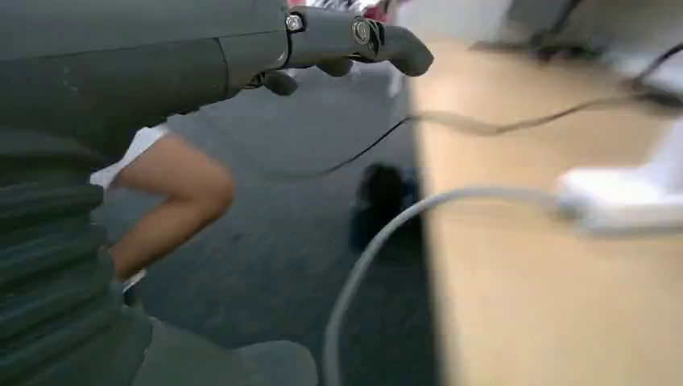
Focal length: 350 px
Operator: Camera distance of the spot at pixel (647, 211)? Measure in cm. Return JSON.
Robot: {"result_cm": 27.2}
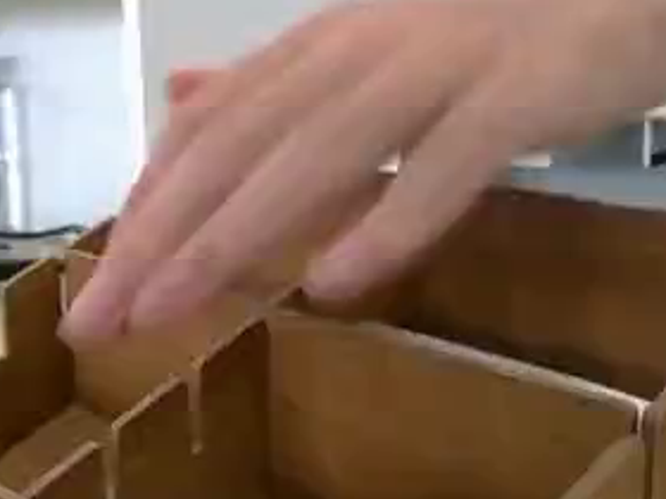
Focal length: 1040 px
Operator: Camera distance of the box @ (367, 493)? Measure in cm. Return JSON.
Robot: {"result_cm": 24.3}
